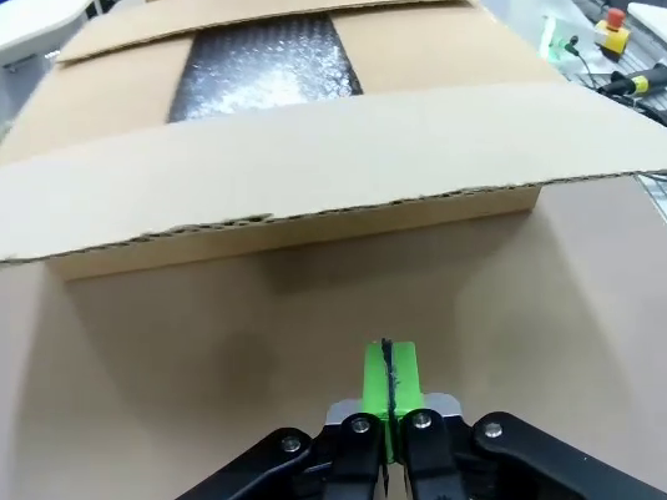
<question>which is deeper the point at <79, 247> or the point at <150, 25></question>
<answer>the point at <150, 25></answer>
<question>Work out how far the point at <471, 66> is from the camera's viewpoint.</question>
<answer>about 24.4 cm</answer>
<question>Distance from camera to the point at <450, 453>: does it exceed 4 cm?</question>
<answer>yes</answer>
